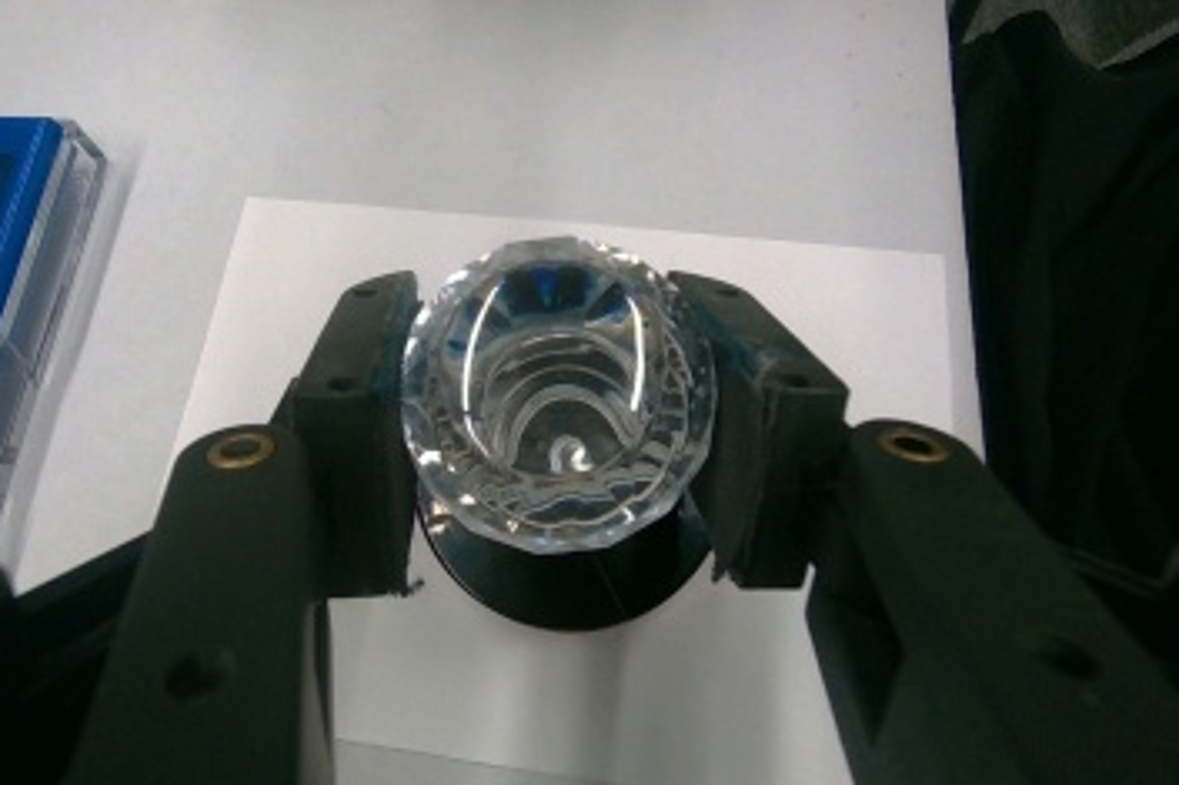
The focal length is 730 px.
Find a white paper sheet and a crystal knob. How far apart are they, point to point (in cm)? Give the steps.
White paper sheet: at (672, 696), depth ≈ 12.2 cm
Crystal knob: at (556, 365), depth ≈ 10.3 cm
Difference in the image plane ≈ 5.9 cm
Depth difference = 12.2 - 10.3 = 1.9 cm
Straight-line distance = √(difference in the image plane² + depth difference²) = √(5.9² + 1.9²) = 6.2 cm
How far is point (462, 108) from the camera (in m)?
0.163
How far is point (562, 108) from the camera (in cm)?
16.0
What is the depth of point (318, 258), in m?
0.154
